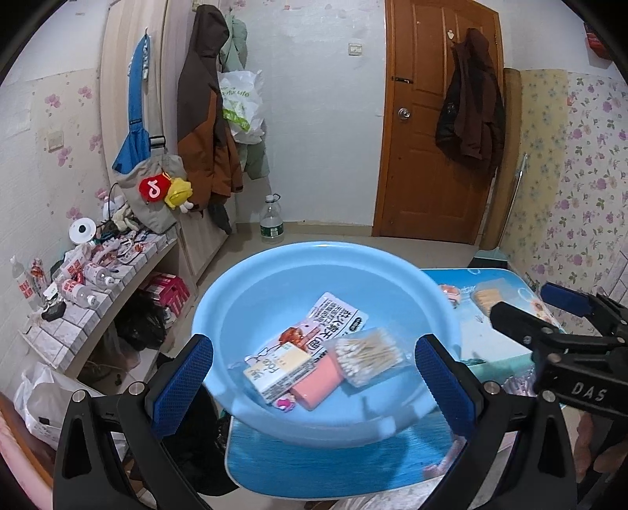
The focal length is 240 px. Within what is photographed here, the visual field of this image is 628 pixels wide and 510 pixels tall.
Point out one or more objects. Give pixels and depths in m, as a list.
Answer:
- blue basin (275, 271): 0.291 m
- pink block (318, 387): 0.206 m
- printed flat packet (334, 320): 0.296 m
- small cream carton (281, 371): 0.201 m

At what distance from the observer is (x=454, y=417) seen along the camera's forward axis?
0.062 meters

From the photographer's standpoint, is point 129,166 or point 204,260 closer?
point 129,166

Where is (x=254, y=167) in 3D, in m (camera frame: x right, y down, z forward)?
(-0.316, -0.528, 1.194)

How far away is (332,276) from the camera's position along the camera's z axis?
0.310 m

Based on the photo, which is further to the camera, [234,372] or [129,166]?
[129,166]

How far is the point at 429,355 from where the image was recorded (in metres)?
0.090

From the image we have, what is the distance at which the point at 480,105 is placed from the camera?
0.889 m

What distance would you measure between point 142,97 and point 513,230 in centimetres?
207.4

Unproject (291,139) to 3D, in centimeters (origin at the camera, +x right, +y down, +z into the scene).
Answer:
(-12.7, -75.7, 130.0)

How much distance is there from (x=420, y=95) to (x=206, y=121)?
1192 mm

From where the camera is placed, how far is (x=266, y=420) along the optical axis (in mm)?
123

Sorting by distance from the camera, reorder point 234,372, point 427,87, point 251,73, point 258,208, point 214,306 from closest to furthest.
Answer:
1. point 234,372
2. point 214,306
3. point 251,73
4. point 427,87
5. point 258,208

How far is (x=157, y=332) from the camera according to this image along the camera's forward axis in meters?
0.764

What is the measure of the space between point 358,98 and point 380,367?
1.418 m

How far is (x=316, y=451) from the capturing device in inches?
6.77

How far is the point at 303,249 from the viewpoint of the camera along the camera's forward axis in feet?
0.988

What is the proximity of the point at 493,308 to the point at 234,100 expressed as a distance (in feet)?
3.495
